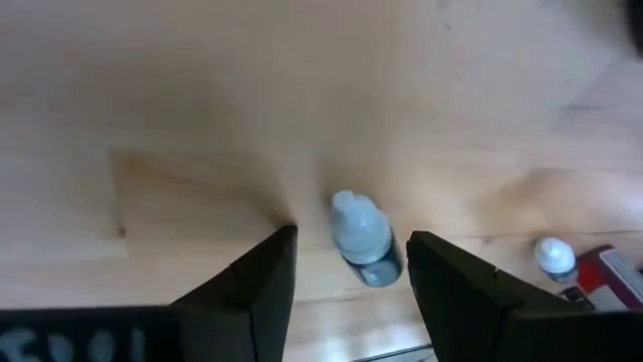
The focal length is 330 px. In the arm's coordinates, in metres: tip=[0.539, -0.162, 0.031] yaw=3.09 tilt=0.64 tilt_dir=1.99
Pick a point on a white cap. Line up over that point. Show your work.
White cap: at (555, 255)
Where the gripper would land: (354, 240)
Offset right in the image: about 0.099 m
Offset up in the image: about -0.045 m
Image right, in the arm's axes = (cos(yaw), sin(yaw)) = (cos(3.09), sin(3.09)) = (-0.999, 0.052)
Image up, in the arm's axes = (-sin(yaw), cos(yaw)) = (-0.052, -0.999)
Move = offset right * image right + offset up * image up = 0.099 * (-0.999, 0.052) + (-0.045) * (-0.052, -0.999) = (-0.097, 0.050) m
Goal = tip + move = (0.539, -0.162) + (-0.097, 0.050) = (0.442, -0.112) m
Distance to move = sqrt((-0.097)^2 + 0.050^2) = 0.109 m
Lined up to begin with (within 0.02 m)? 0.109 >= 0.02, so no
